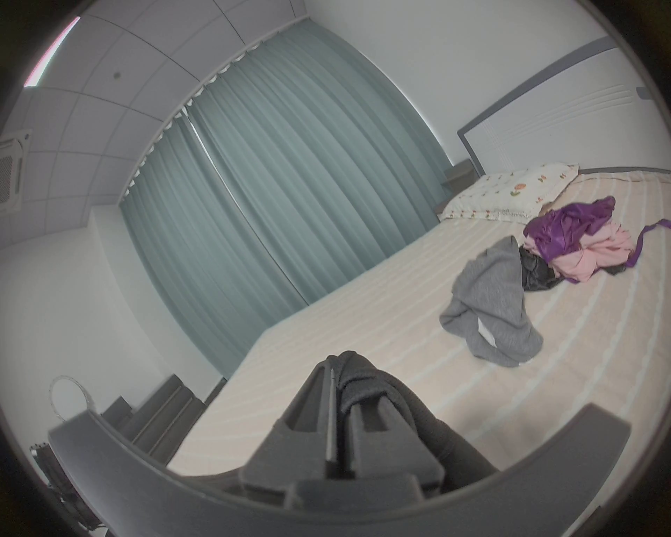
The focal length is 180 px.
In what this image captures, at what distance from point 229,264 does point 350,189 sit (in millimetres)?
1244

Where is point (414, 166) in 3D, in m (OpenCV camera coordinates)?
(0.643, -0.825, 1.277)

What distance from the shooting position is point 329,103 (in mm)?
1156

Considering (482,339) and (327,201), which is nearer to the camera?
(482,339)

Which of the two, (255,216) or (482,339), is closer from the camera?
(482,339)

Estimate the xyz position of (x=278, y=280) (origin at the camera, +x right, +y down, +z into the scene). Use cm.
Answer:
(-49.0, 9.7, 153.4)

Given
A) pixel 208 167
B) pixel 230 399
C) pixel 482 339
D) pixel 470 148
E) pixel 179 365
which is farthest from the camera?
pixel 179 365

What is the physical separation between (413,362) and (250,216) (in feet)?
5.030

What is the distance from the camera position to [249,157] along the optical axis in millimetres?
1295

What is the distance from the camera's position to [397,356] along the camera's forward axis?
1.253ft

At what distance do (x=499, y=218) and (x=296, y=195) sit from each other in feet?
4.309

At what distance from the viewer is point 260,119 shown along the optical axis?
1.209 metres

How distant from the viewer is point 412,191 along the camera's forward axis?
51.88 inches

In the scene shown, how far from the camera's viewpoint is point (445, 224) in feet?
3.114

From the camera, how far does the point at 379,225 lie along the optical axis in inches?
54.22

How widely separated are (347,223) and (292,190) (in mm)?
510

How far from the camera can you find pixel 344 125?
1.201 metres

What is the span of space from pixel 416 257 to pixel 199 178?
6.313ft

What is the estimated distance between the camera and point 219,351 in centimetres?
181.8

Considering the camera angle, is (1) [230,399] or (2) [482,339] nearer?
(2) [482,339]

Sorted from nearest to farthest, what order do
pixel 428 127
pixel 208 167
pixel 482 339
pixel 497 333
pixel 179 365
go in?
pixel 497 333 < pixel 482 339 < pixel 428 127 < pixel 208 167 < pixel 179 365

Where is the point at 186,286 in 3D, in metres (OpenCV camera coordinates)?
(-1.612, 0.186, 1.626)

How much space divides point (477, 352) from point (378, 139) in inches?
60.01
